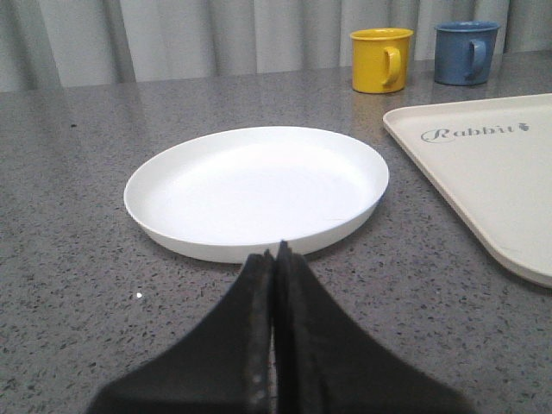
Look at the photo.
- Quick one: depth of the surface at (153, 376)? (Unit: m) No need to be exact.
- Depth: 0.06 metres.
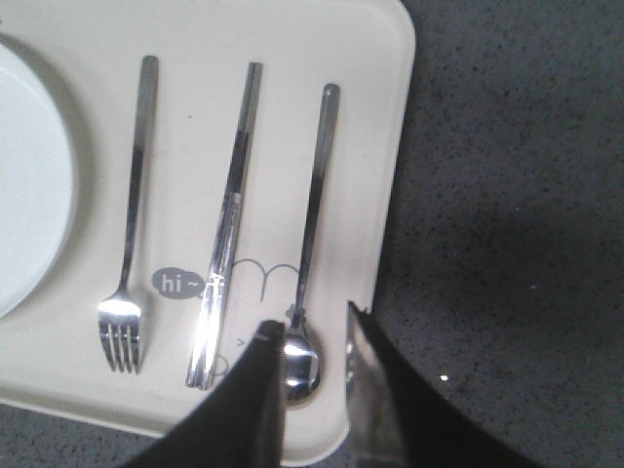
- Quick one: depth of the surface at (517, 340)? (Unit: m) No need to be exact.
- Depth: 0.26 metres.
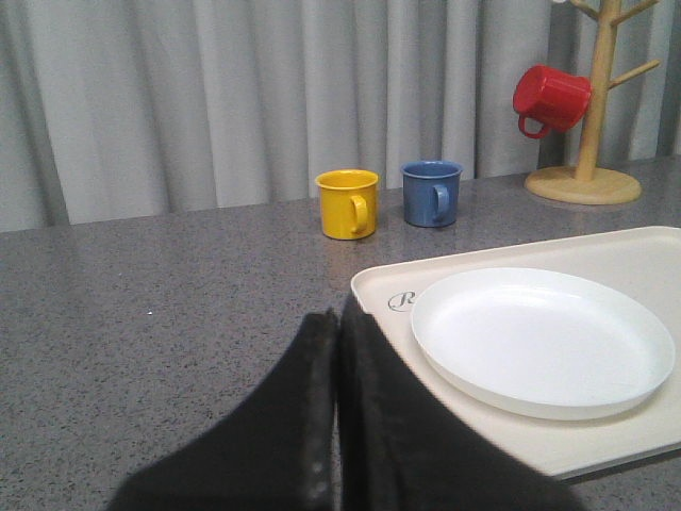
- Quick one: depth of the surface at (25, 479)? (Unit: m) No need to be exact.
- Depth: 0.31 metres.
